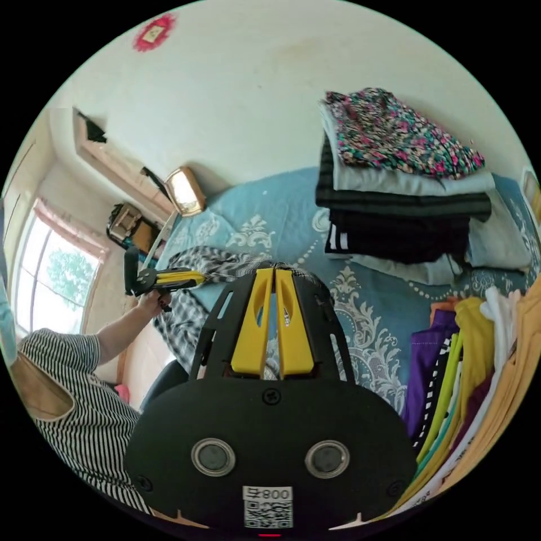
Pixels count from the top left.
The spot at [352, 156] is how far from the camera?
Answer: 0.155 metres
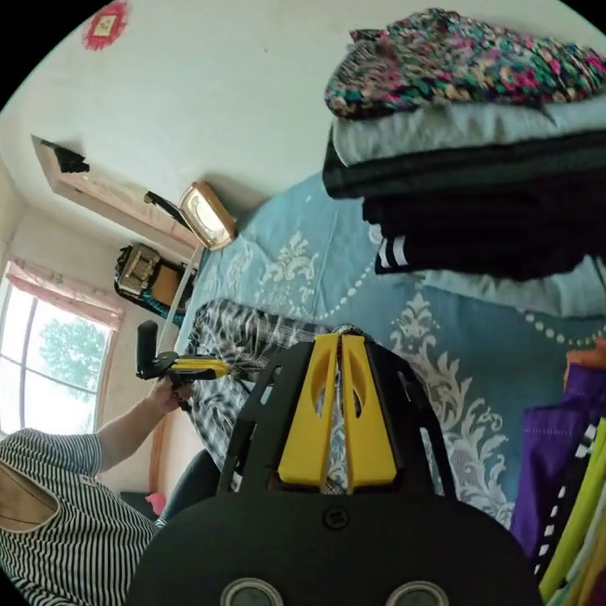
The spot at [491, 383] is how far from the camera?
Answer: 0.182 metres
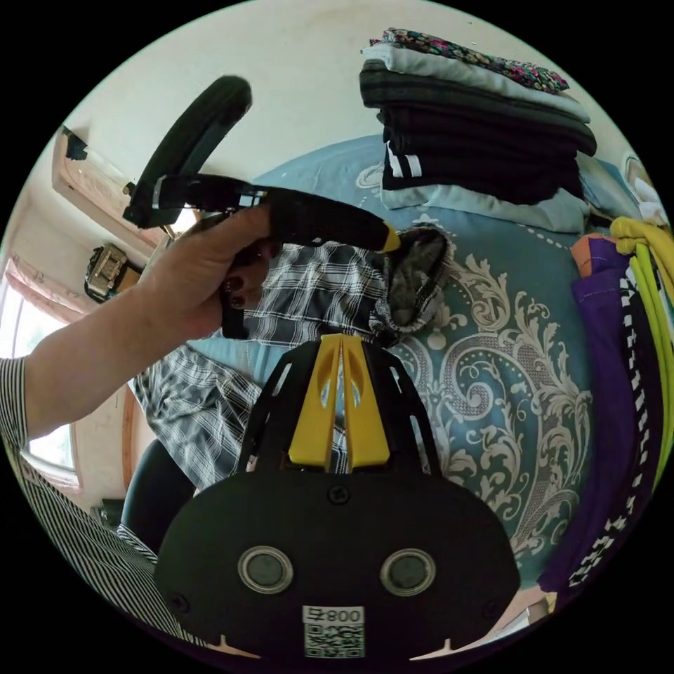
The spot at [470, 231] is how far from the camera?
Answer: 0.192 metres
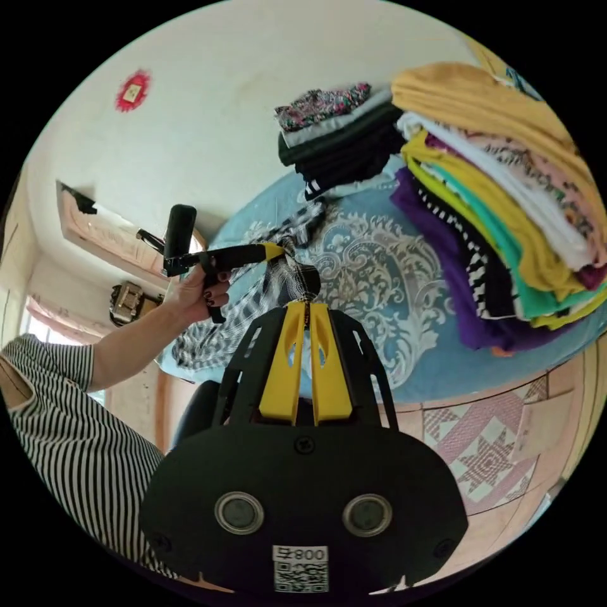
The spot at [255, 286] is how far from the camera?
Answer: 0.526 metres
